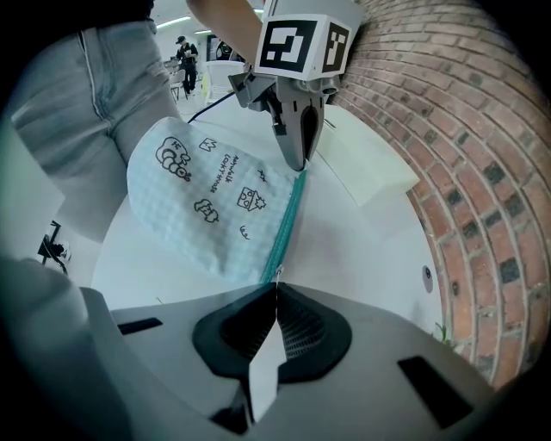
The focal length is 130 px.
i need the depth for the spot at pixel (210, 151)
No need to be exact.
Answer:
5 inches
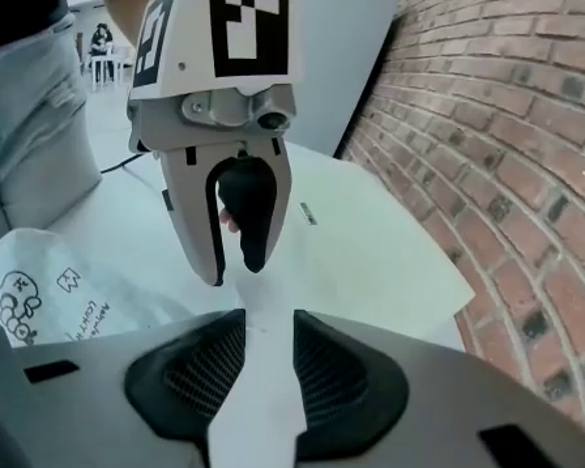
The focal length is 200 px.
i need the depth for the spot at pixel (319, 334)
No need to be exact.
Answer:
3 inches
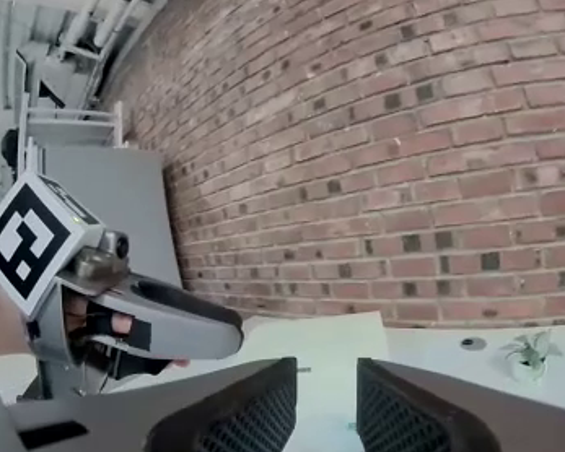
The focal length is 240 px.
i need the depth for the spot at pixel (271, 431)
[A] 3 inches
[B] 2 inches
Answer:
A
